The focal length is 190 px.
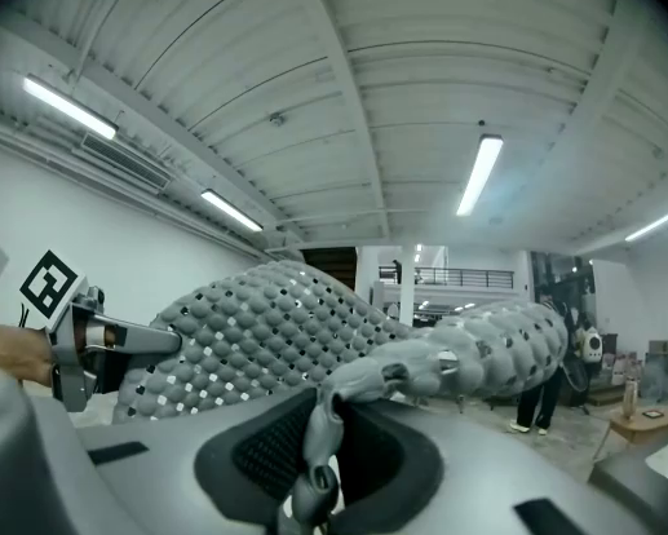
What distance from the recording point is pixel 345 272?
4.461m

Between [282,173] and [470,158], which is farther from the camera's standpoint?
[282,173]

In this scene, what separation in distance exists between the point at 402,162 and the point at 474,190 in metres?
0.810

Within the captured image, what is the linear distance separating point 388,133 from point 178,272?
12.347ft

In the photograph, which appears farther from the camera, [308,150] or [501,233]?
[501,233]

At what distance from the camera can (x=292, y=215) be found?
3.340 m

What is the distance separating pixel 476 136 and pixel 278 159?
205.7cm

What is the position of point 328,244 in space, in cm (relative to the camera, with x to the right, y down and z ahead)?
(-10.1, -45.1, 387.3)

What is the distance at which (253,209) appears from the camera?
3.176 metres

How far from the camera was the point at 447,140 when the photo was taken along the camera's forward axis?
1.590m

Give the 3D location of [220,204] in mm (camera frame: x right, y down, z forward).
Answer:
(-1521, -883, 2394)

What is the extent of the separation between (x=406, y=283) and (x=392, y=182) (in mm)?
1615

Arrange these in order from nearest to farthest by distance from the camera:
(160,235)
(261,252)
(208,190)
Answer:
(208,190) → (160,235) → (261,252)

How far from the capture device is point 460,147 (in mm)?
1634

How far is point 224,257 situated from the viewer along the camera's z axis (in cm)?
389.1

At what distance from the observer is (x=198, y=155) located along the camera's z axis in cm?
176.7

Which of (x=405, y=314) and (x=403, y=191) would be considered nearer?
(x=403, y=191)

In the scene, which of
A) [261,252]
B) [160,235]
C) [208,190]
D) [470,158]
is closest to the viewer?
[470,158]

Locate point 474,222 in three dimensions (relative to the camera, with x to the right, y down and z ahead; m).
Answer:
(2.302, -0.787, 2.829)

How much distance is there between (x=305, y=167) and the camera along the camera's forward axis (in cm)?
223.7

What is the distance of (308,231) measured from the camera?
12.764 feet

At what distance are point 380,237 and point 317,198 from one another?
1359 millimetres

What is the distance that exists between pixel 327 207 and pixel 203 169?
1.850 meters
